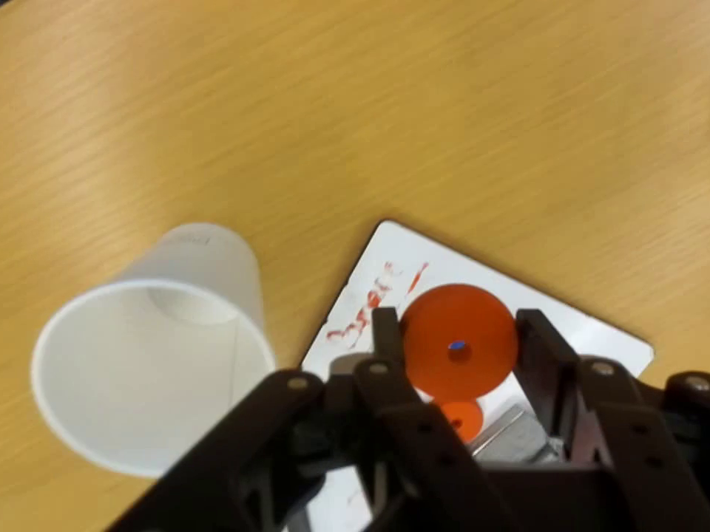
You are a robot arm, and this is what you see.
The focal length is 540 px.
If you stretched a string from the orange disc at (447, 318) straight to the spot at pixel (276, 230), how long would it be (millimeters)?
Answer:
About 155 millimetres, straight-line.
Of the orange disc at (447, 318) and the spot at pixel (693, 481), which has the smaller depth?
Answer:
The spot at pixel (693, 481) sits closer.
Work out how far the spot at pixel (654, 34) is from the camera's viewpoint. (in millimeters)
Answer:
Maybe 270 millimetres.
The spot at pixel (37, 217) — depth (millimeters)?
Answer:
283 millimetres, roughly.
Depth of the spot at pixel (100, 88) from the viewer (millimeters)?
Answer:
Depth: 260 millimetres.
